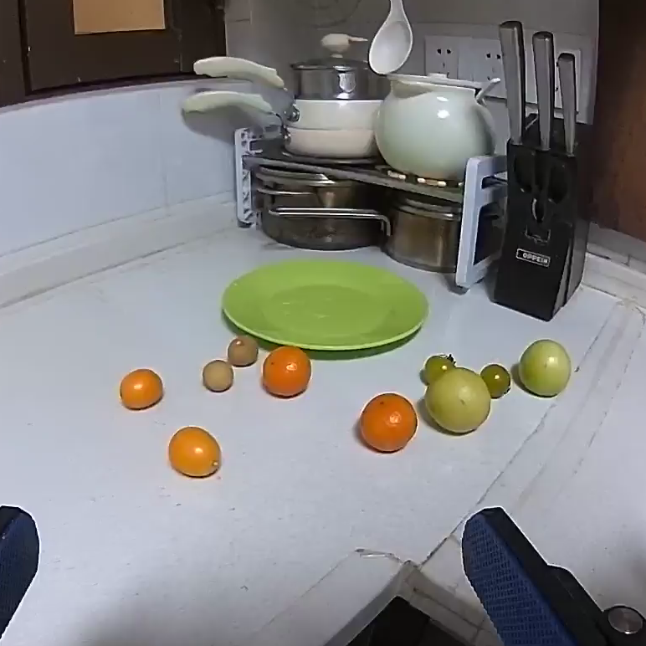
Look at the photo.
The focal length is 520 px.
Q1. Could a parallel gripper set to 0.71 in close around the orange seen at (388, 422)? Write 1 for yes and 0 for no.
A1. 0

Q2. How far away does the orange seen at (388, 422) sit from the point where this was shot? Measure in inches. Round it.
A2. Approx. 14 in.

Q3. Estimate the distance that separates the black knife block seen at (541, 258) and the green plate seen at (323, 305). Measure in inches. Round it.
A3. Approx. 10 in.

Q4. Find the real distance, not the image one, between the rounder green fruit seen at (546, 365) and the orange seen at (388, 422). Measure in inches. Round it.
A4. Approx. 7 in.

